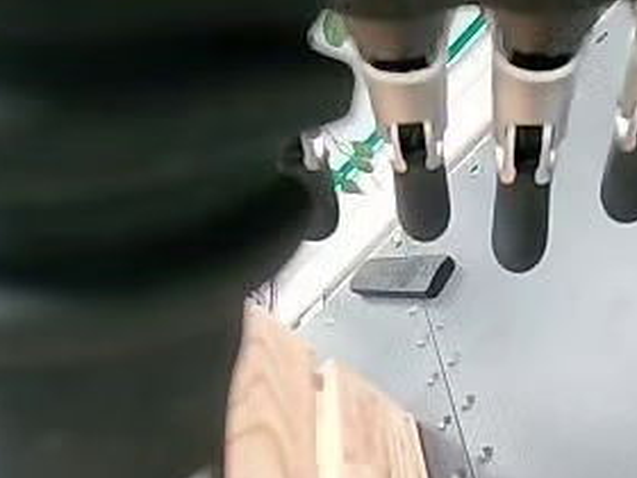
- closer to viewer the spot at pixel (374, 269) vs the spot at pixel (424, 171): spot at pixel (424, 171)
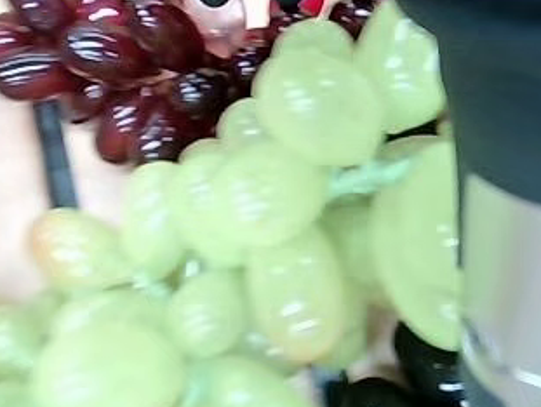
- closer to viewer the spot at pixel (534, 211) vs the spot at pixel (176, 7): spot at pixel (534, 211)
